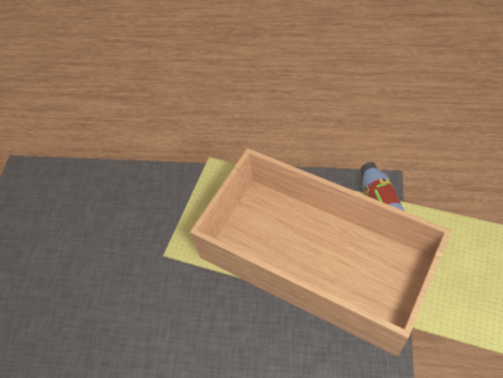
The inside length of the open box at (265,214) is 36 centimetres.
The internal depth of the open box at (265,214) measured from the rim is 9 centimetres.
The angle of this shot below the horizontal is 57 deg.
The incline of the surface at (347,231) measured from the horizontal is 0 deg.
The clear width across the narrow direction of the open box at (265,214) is 18 centimetres.
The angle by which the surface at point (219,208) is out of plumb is 0 deg.
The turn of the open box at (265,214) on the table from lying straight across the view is 29 deg.
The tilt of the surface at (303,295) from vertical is 0 deg.
